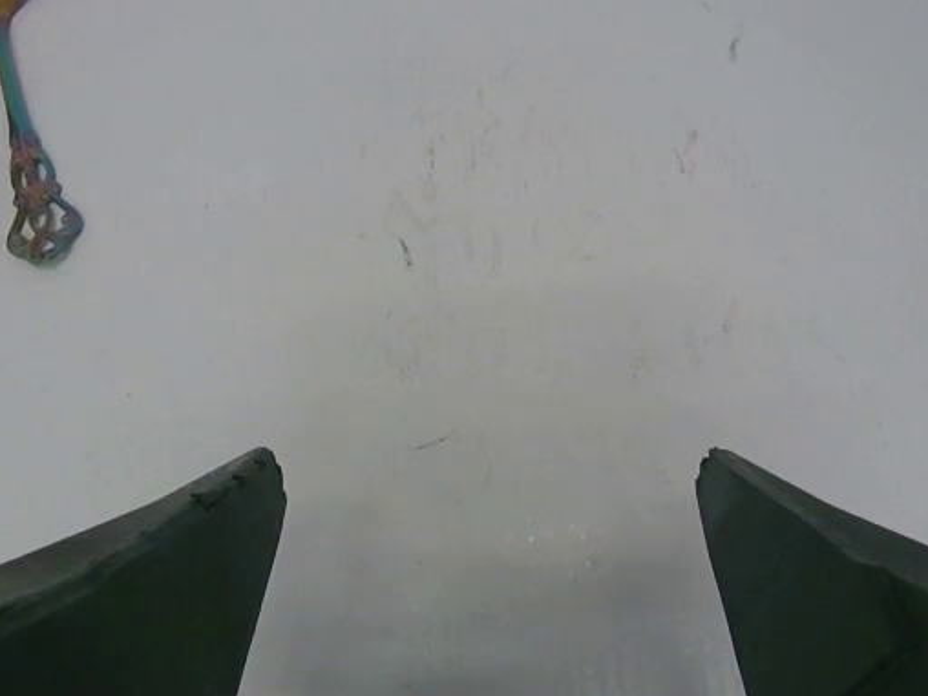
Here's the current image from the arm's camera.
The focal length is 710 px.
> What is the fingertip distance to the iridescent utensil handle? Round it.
0.20 m
